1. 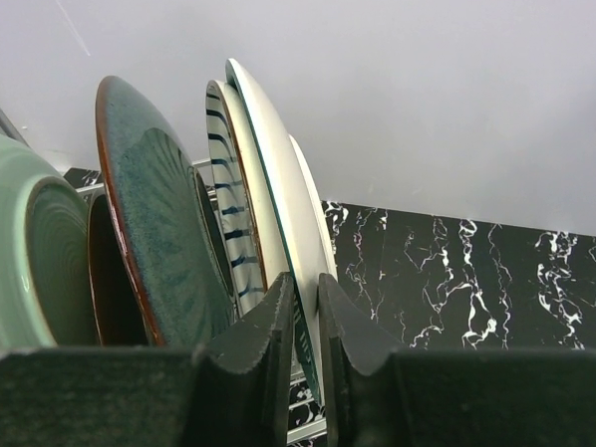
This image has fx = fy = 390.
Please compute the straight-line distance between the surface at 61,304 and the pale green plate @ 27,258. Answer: 3.6 centimeters
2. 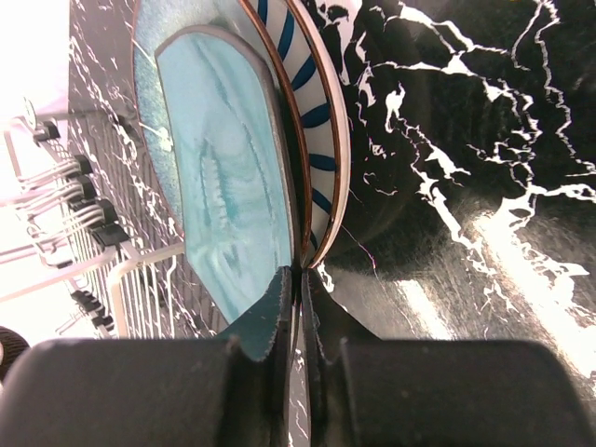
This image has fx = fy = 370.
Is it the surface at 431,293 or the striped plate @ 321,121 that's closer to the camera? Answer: the striped plate @ 321,121
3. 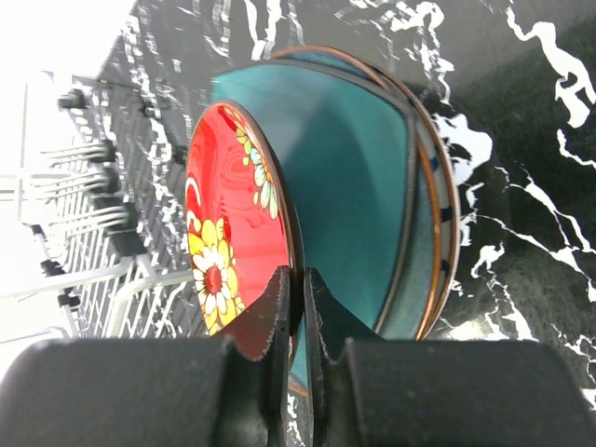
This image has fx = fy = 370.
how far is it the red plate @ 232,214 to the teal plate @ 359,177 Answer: 8.0 centimeters
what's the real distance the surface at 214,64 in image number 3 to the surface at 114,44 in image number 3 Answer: 26.7 centimeters
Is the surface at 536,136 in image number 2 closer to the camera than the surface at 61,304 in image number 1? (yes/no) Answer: yes
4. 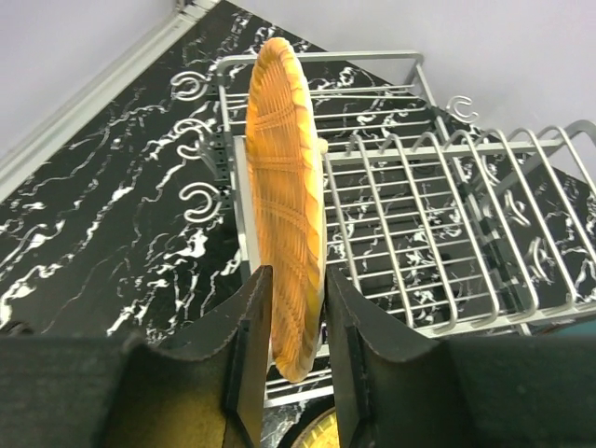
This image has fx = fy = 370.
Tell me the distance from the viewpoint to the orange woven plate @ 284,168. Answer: 20.7 centimeters
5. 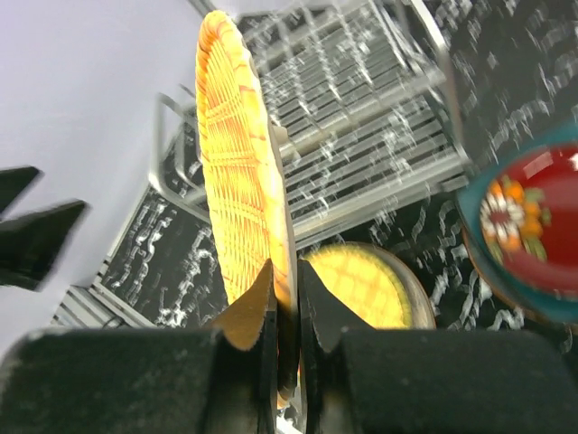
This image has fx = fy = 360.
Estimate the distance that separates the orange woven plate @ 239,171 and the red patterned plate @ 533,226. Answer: 32.2 centimeters
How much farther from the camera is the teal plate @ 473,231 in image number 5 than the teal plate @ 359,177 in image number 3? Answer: 20.9 centimeters
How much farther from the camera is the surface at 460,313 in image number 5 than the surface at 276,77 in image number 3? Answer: 20.3 centimeters
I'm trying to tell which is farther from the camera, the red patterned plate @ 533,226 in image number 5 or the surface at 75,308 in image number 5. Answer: the surface at 75,308 in image number 5
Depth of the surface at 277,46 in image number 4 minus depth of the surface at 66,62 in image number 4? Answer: -36.9 centimeters
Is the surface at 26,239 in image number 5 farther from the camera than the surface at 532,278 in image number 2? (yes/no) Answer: yes
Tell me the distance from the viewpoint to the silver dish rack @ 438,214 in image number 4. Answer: 52.8 centimeters
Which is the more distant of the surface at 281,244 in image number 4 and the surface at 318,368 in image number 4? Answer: the surface at 318,368 in image number 4
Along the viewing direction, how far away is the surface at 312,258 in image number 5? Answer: 46.7 centimeters
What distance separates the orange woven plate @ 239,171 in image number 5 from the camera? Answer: 19.7 centimeters
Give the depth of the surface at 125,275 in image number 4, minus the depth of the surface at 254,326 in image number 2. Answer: 35.0 centimeters
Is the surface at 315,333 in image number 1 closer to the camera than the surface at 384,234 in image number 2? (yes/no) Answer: yes
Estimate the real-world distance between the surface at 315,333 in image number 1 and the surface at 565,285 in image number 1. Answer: 54.0 centimeters
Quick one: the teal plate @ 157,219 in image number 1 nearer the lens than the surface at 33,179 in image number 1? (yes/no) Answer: yes
